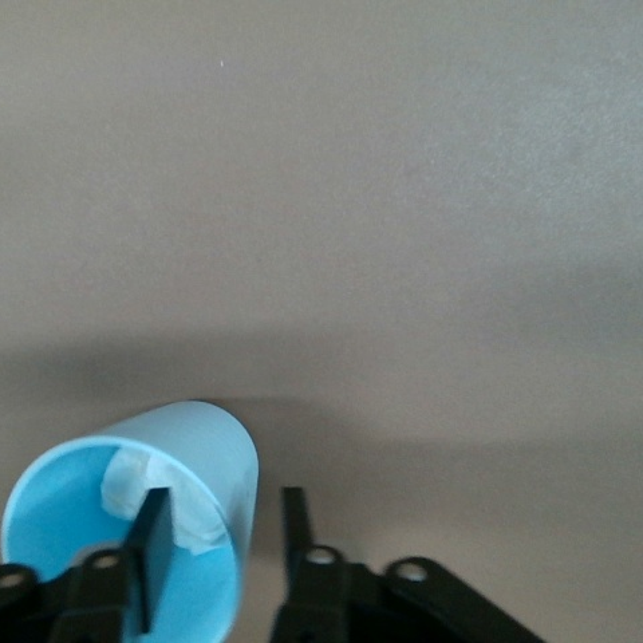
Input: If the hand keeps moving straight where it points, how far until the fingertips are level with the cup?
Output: around 0.6 centimeters
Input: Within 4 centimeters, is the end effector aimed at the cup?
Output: no
